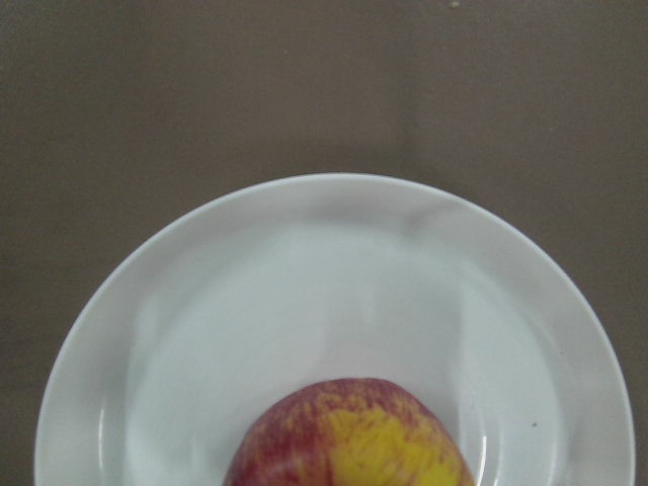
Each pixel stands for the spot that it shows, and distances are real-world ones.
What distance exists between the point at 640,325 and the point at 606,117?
0.239 ft

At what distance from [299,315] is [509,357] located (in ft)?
0.23

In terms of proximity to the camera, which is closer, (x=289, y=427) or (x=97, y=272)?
(x=289, y=427)

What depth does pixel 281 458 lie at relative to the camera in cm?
12.5

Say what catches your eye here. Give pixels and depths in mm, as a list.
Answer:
- plate (334, 282): 155 mm

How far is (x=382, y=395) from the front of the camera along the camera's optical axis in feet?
0.45

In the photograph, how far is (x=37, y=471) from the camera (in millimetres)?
139

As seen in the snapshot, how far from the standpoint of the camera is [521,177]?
0.523ft

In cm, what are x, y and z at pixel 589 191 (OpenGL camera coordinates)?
(9.1, 1.8, -16.1)

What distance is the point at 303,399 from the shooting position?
140 mm

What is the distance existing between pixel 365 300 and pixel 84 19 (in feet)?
0.42

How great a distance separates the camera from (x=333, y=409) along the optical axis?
0.13 metres

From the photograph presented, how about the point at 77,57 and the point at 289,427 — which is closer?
the point at 289,427

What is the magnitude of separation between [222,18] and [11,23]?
68 millimetres

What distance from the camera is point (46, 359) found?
0.16 m

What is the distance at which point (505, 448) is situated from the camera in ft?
0.52

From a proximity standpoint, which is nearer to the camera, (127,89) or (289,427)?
(289,427)

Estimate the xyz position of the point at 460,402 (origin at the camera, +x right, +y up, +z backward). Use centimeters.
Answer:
(4.6, -5.3, -15.9)
